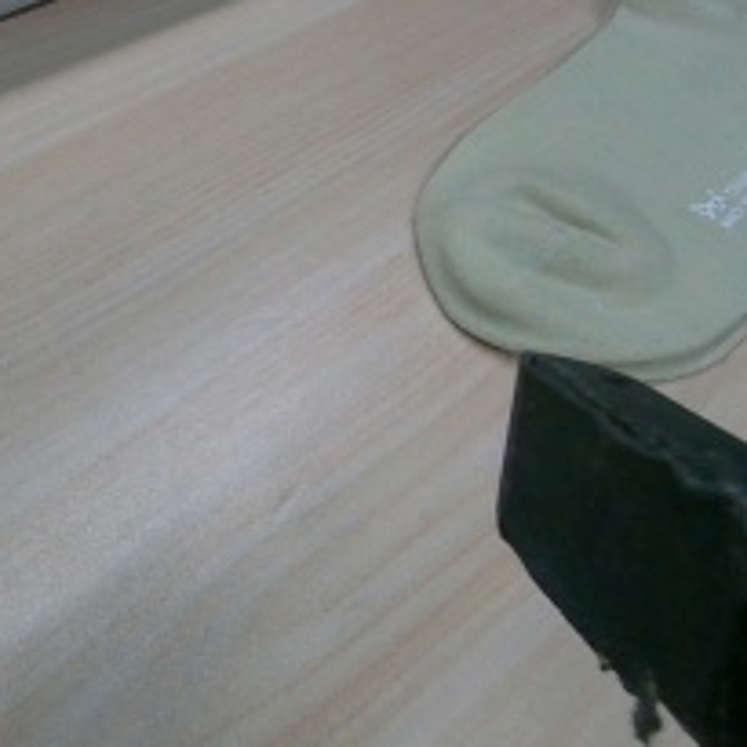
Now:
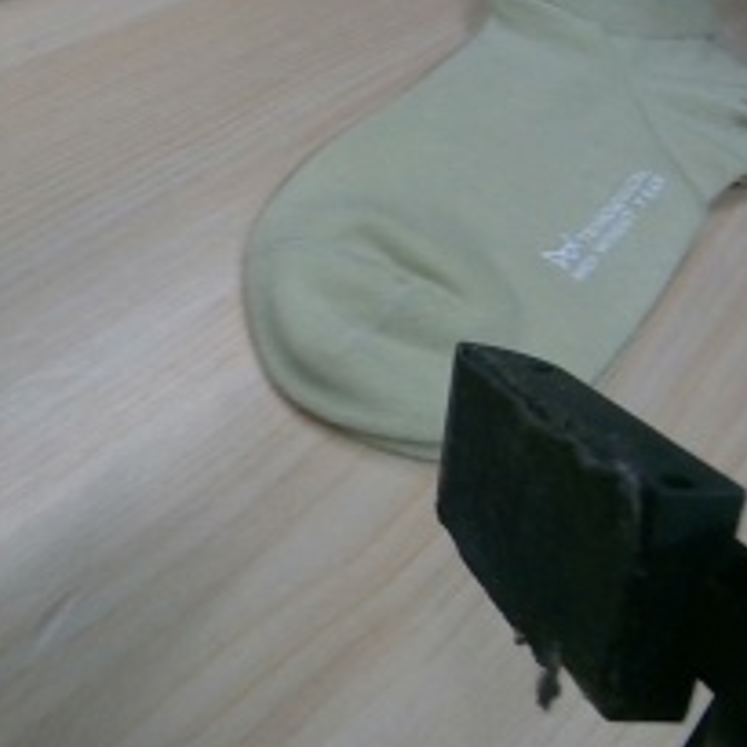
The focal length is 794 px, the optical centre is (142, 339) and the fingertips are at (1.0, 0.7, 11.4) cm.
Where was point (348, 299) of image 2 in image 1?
[513, 247]
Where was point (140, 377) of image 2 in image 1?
[332, 318]
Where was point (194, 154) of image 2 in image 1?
[362, 138]
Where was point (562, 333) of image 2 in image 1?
[715, 273]
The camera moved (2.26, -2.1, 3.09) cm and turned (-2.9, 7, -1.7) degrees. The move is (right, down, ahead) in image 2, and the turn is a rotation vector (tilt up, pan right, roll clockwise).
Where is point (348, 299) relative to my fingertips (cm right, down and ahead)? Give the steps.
Same point in image 1: (513, 247)
Lens distortion: small
Without the rotation = (513, 247) rotated by (2.9, -7, 1.7) degrees = (406, 221)
Shift in y = 221 - 299 = -78 px
Pixels from centre = 221 - 339 = -118 px
Depth = (focal length × move down - pixels from centre × move ahead) / shift = (794 × (-2.1) - (-118) × 3.09) / (-78) = (-1667.4 - (-364.62)) / (-78) = -1302.78 / (-78) = 16.7 cm
Right of the camera = (x - centre x) × depth / focal length = (348 - 142) × 16.7 / 794 = 4.3 cm
Down from the camera = (y - centre y) × depth / focal length = (299 - 339) × 16.7 / 794 = -0.8 cm
From the fingertips = (right, down, depth) - fingertips = (4.3, -0.8, 16.7) - (1.0, 0.7, 11.4) = (3.3, -1.5, 5.3) cm
Between the fingers? no
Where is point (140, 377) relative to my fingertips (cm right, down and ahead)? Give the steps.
Same point in image 1: (332, 318)
Lens distortion: small
Without the rotation = (332, 318) rotated by (2.9, -7, 1.7) degrees = (233, 283)
Shift in y = 283 - 377 = -94 px
Pixels from centre = 283 - 339 = -56 px
Depth = (focal length × move down - pixels from centre × move ahead) / shift = (794 × (-2.1) - (-56) × 3.09) / (-94) = (-1667.4 - (-173.04)) / (-94) = -1494.36 / (-94) = 15.9 cm
Right of the camera = (x - centre x) × depth / focal length = (140 - 142) × 15.9 / 794 = 0.0 cm
Down from the camera = (y - centre y) × depth / focal length = (377 - 339) × 15.9 / 794 = 0.8 cm
From the fingertips = (right, down, depth) - fingertips = (0.0, 0.8, 15.9) - (1.0, 0.7, 11.4) = (-1.0, 0.1, 4.5) cm
Between the fingers? no
